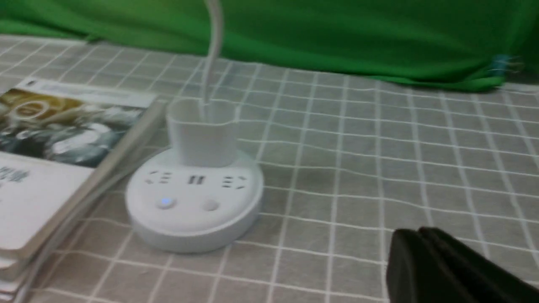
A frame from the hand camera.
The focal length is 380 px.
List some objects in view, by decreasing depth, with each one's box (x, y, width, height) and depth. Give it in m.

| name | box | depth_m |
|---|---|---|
| green cloth | [0, 0, 539, 91] | 0.574 |
| book | [0, 78, 165, 217] | 0.409 |
| white desk lamp | [125, 0, 139, 252] | 0.371 |

